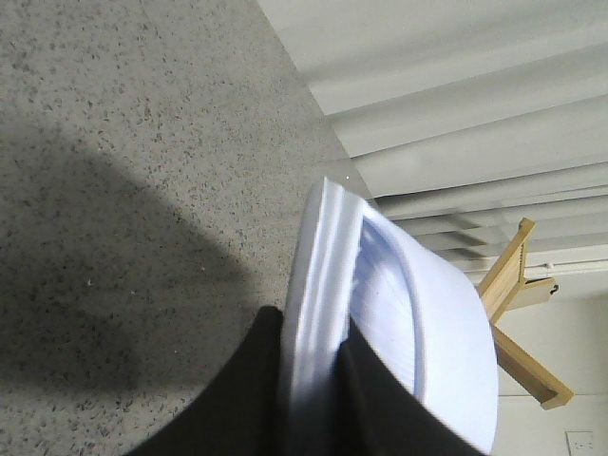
Prompt: Distance, the point at (x=201, y=293) to the point at (x=548, y=263) in millimeters? Say it as you would aloud.
Response: One thousand two hundred twenty-nine millimetres

Prompt: What's the straight distance from the point at (x=88, y=142) over to the point at (x=587, y=51) in millimeters? Say it as you would aloud.
Response: Five hundred eighty-five millimetres

Prompt: Along the viewing direction, how far away is the point at (x=587, y=51) in millimeters? Say it as you would aloud.
Response: Five hundred seventy millimetres

Prompt: farther from camera: the point at (x=88, y=142) than the point at (x=216, y=153)? Return a boolean.
Response: False

